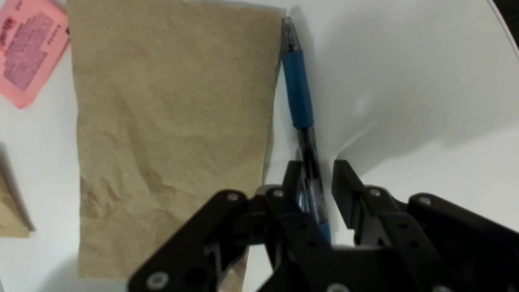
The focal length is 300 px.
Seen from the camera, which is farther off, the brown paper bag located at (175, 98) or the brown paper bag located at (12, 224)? brown paper bag located at (12, 224)
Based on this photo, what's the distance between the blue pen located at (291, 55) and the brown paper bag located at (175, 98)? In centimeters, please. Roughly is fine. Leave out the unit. 6
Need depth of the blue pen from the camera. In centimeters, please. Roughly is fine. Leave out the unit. 14
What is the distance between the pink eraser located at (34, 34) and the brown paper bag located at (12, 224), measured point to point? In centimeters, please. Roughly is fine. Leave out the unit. 11
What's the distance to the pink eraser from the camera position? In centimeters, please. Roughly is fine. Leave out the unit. 15
